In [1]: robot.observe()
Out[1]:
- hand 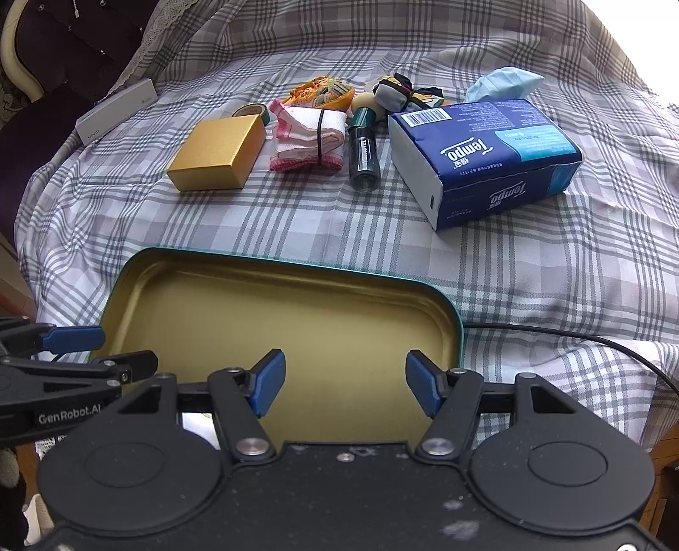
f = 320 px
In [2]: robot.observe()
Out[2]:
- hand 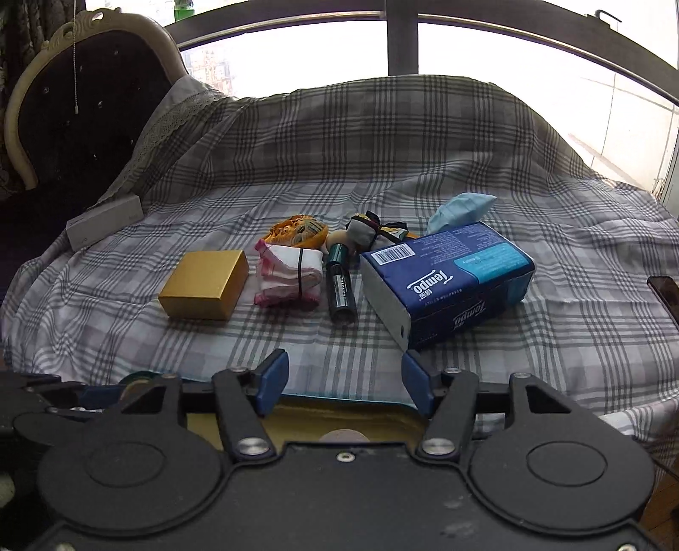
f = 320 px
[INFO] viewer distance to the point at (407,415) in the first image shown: 8.2 inches
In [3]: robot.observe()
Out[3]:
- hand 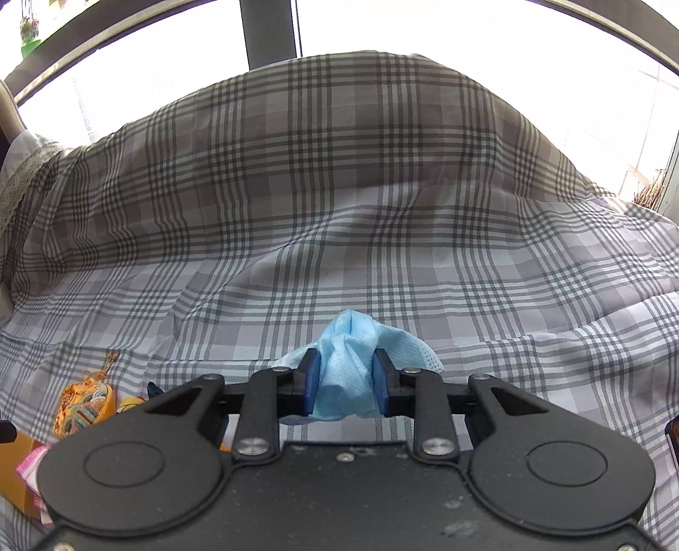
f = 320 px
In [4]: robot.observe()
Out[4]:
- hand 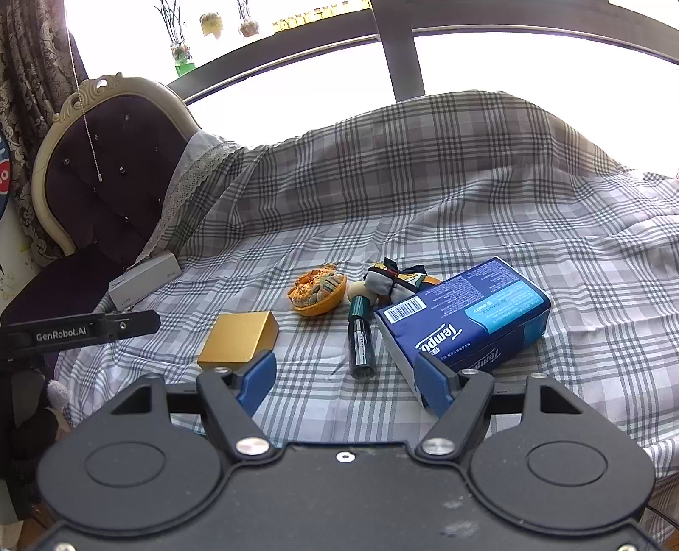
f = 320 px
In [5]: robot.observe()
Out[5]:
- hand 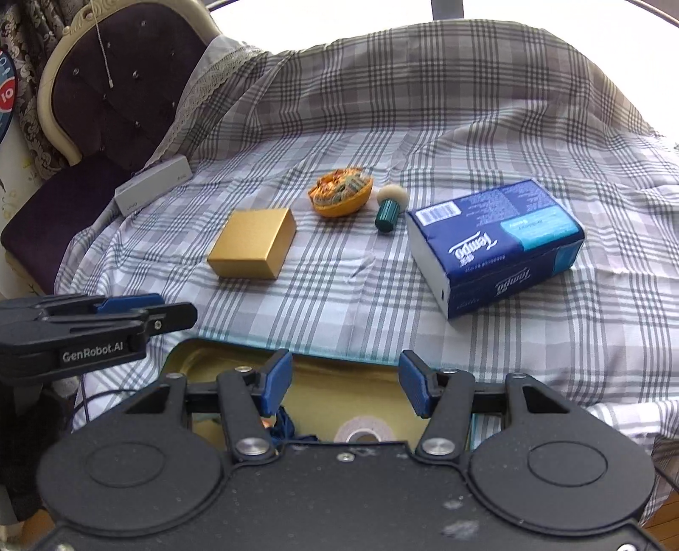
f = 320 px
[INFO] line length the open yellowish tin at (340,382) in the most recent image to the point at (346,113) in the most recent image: 20.2 inches
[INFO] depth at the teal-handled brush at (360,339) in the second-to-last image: 13.8 inches
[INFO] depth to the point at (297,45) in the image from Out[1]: 19.0 inches
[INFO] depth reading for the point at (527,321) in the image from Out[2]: 12.1 inches
